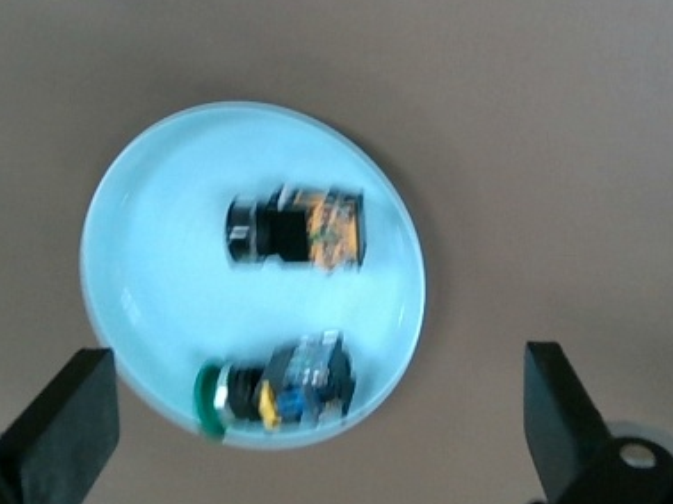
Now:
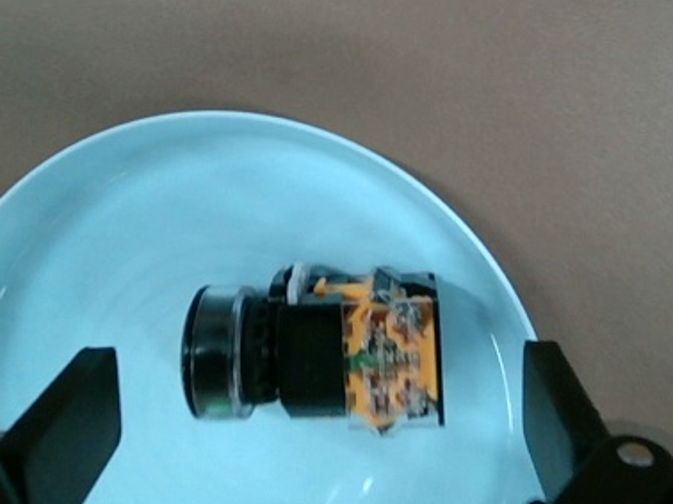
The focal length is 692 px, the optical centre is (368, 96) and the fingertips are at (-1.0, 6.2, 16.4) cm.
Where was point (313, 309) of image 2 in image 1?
[292, 214]
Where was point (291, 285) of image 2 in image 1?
[281, 197]
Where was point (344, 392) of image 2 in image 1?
[308, 253]
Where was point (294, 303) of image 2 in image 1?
[282, 207]
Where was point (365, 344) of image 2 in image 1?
[320, 227]
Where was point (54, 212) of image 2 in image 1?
[154, 155]
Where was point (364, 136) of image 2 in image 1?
[333, 116]
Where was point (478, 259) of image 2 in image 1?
[387, 189]
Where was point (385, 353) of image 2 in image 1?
[330, 233]
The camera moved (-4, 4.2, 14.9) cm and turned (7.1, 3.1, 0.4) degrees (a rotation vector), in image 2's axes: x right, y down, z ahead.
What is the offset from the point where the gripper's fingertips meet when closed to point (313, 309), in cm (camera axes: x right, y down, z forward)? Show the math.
In image 1: (292, 214)
Lens distortion: small
With the camera's turn undone = (292, 214) rotated by (-7.1, -3.1, -0.4) degrees = (252, 307)
Shift in x = 252 − 313 = -61 px
Pixels from centre = 252 − 368 = -116 px
Depth = (focal length × move right − pixels from centre × move ahead) / shift = (692 × (-4) − (-116) × 14.9) / (-61) = (-2768 − (-1728.4)) / (-61) = -1039.6 / (-61) = 17.0 cm
Right of the camera = (x − centre x) × depth / focal length = (313 − 368) × 17.0 / 692 = -1.4 cm
Down from the camera = (y − centre y) × depth / focal length = (309 − 96) × 17.0 / 692 = 5.2 cm
From the fingertips = (right, down, depth) − fingertips = (-1.4, 5.2, 17.0) − (-1.0, 6.2, 16.4) = (-0.4, -1.0, 0.6) cm
Would the fingertips close on that exact spot? maybe
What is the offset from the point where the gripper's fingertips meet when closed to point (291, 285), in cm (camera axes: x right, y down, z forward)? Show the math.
In image 1: (281, 197)
Lens distortion: small
With the camera's turn undone = (281, 197) rotated by (-7.1, -3.1, -0.4) degrees = (241, 289)
Shift in x = 241 − 291 = -50 px
Pixels from centre = 241 − 368 = -127 px
Depth = (focal length × move right − pixels from centre × move ahead) / shift = (692 × (-4) − (-127) × 14.9) / (-50) = (-2768 − (-1892.3)) / (-50) = -875.7 / (-50) = 17.5 cm
Right of the camera = (x − centre x) × depth / focal length = (291 − 368) × 17.5 / 692 = -1.9 cm
Down from the camera = (y − centre y) × depth / focal length = (285 − 96) × 17.5 / 692 = 4.8 cm
From the fingertips = (right, down, depth) − fingertips = (-1.9, 4.8, 17.5) − (-1.0, 6.2, 16.4) = (-0.9, -1.4, 1.1) cm
Would the fingertips close on that exact spot? maybe
